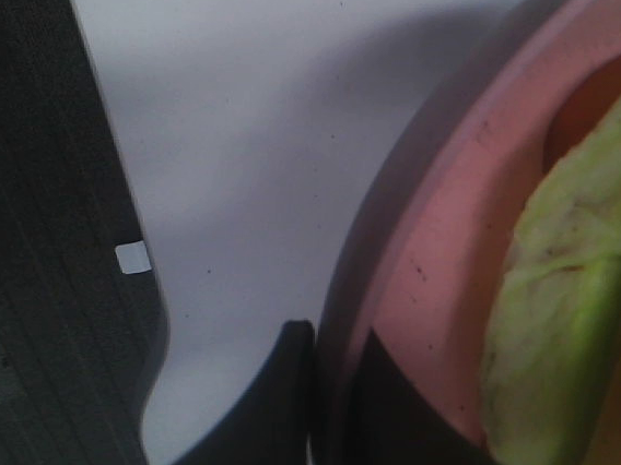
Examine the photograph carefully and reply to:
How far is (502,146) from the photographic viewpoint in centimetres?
11.2

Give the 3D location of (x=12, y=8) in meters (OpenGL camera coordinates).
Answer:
(-0.459, 0.347, -0.851)

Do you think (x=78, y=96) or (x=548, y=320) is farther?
(x=78, y=96)

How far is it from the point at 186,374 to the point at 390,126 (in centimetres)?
14.2

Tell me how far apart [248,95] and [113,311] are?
0.995m

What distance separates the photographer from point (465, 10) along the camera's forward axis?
0.755 ft

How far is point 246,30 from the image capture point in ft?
0.647

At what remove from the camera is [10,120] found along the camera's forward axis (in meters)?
0.914

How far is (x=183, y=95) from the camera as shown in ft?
0.649

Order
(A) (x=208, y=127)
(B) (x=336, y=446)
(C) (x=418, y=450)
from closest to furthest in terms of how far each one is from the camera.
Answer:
(C) (x=418, y=450)
(B) (x=336, y=446)
(A) (x=208, y=127)

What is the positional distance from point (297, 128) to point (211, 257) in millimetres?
64

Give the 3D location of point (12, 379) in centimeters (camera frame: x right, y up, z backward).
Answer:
(-57.7, -28.4, -108.9)

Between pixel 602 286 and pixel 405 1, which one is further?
pixel 405 1

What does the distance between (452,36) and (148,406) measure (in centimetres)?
20.8

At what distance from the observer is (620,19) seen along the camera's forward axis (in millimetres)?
108

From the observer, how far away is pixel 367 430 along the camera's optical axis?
77 mm

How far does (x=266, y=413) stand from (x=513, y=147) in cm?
7.3

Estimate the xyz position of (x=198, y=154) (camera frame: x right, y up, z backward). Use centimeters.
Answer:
(-4.3, 3.0, -20.8)

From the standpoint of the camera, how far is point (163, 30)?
187 millimetres

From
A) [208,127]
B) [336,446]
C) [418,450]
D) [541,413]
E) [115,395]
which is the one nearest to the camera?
[418,450]

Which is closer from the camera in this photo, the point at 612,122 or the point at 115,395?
the point at 612,122

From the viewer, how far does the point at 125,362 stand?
116.2 cm
